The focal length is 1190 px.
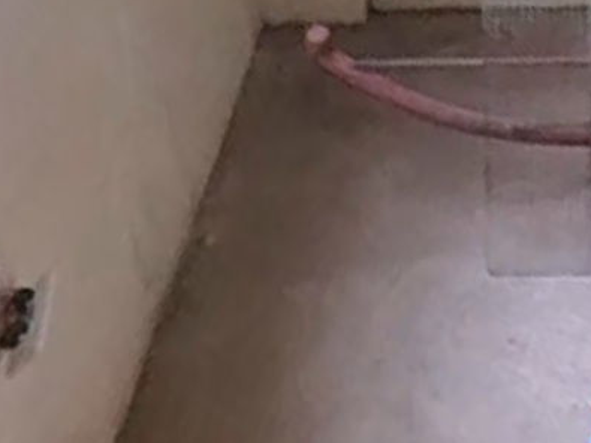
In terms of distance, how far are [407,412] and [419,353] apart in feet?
0.548

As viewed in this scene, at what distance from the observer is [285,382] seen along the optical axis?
2188 mm

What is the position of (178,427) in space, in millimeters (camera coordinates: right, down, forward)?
(-187, 340, 2093)

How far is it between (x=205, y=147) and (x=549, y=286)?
89.5cm

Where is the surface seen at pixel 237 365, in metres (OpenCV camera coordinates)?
(-0.100, 0.259, 2.243)

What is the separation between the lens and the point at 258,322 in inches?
93.54

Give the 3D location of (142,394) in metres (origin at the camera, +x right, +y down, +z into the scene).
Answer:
(-0.255, 0.294, 2.166)

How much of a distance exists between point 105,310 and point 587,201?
3.713ft

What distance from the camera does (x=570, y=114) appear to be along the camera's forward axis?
247.4 centimetres

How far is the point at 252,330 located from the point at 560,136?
77.5 centimetres

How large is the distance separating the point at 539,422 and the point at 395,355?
0.324 m

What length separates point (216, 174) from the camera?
2933mm

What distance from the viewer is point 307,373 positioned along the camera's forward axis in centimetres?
221.1

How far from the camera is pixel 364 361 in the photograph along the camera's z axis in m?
2.244

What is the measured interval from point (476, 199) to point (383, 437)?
0.776m

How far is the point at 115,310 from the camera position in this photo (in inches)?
84.53

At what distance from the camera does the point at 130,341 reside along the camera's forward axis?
2.181 metres

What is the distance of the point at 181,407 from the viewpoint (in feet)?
7.016
